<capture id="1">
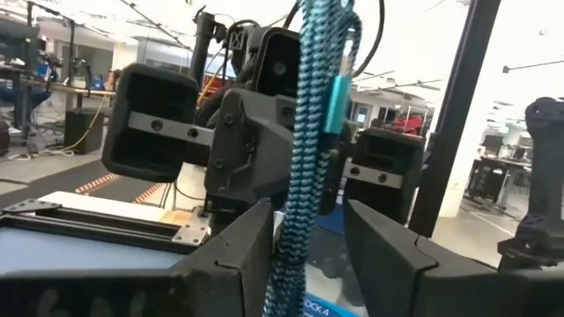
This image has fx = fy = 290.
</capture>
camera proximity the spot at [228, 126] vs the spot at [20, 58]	the spot at [228, 126]
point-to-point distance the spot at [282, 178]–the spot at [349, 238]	35 millimetres
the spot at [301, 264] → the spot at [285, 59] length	139 millimetres
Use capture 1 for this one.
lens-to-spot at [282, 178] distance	116 millimetres
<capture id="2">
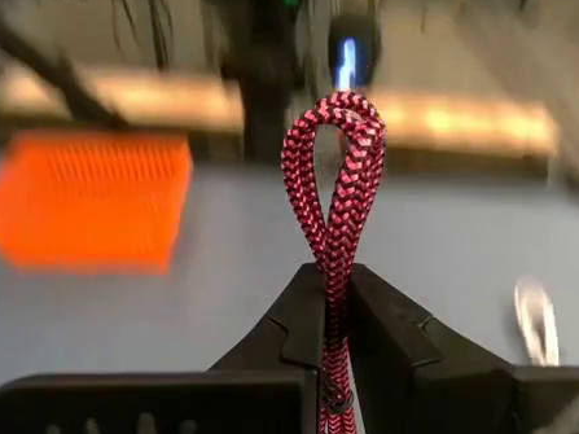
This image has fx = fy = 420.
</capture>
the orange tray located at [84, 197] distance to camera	413 millimetres
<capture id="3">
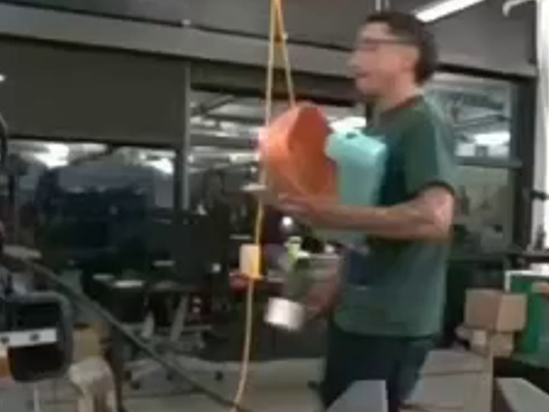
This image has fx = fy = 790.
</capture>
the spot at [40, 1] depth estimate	4019 millimetres
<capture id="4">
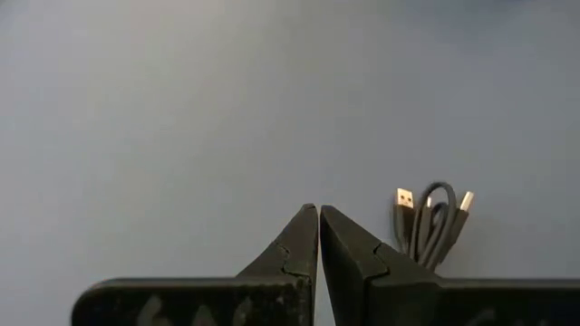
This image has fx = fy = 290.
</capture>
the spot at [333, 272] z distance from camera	83 millimetres
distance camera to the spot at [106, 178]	201 millimetres
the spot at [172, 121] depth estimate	220 millimetres
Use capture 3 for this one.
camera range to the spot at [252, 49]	4534 millimetres
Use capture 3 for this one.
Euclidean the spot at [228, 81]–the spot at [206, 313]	1257 millimetres
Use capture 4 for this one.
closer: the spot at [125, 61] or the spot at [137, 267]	the spot at [137, 267]
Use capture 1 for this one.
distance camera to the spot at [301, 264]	94 millimetres
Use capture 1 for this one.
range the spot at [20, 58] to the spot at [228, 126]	4580 millimetres
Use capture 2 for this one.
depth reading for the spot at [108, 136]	440 millimetres
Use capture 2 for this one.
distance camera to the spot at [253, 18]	352 millimetres
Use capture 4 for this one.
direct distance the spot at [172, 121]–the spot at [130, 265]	104 millimetres
